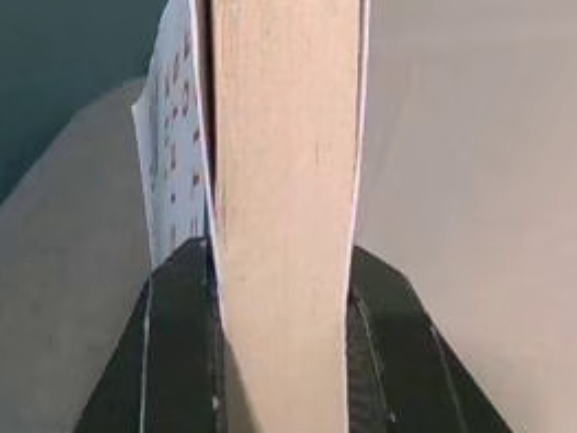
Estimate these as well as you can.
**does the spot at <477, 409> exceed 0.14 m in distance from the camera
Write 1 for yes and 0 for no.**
0

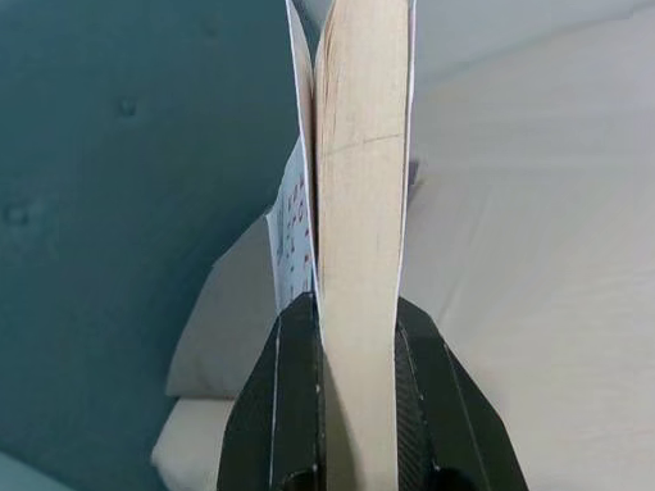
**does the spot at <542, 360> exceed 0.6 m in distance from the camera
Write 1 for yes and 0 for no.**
0

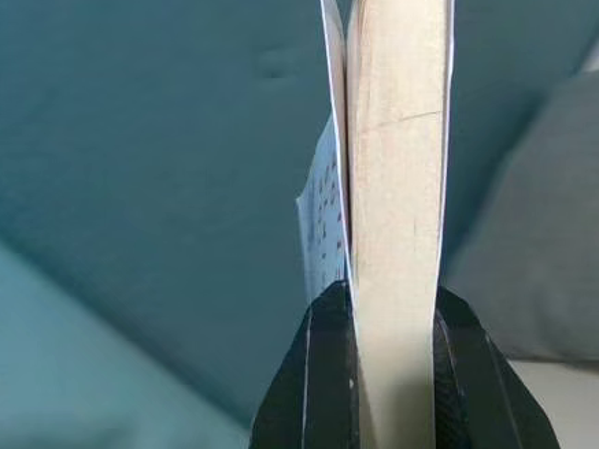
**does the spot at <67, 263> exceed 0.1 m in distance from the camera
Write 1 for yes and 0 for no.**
1

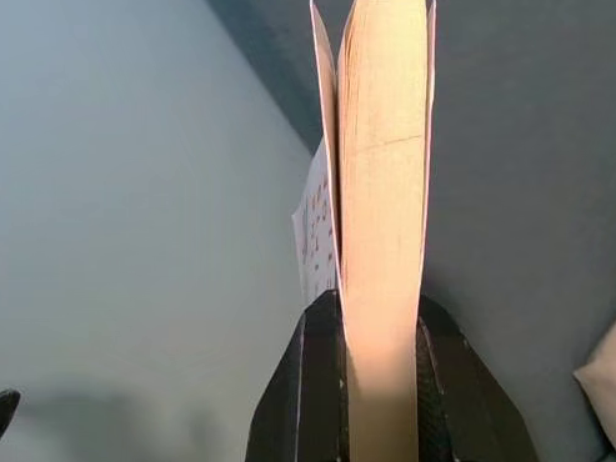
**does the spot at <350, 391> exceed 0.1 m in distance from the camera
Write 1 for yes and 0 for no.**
0

